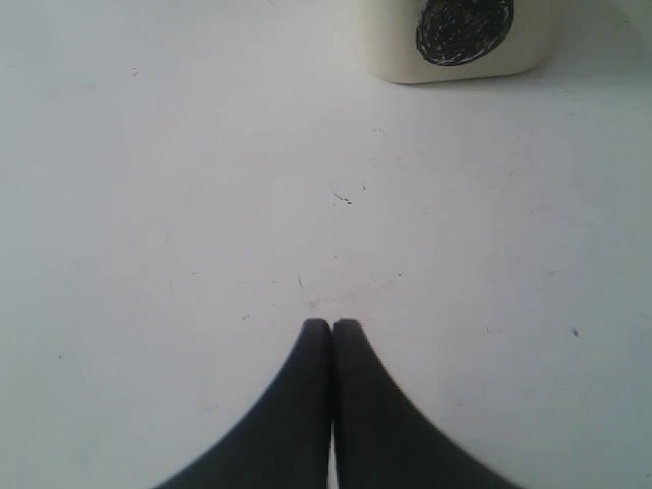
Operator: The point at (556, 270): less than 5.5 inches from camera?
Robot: no
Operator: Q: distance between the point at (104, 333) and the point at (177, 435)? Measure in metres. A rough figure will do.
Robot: 0.07 metres or so.
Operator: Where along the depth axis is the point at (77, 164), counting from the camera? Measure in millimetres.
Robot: About 371 millimetres.
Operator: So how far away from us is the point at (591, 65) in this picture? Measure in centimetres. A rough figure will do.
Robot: I'd say 41 centimetres.
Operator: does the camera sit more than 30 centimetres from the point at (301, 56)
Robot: yes
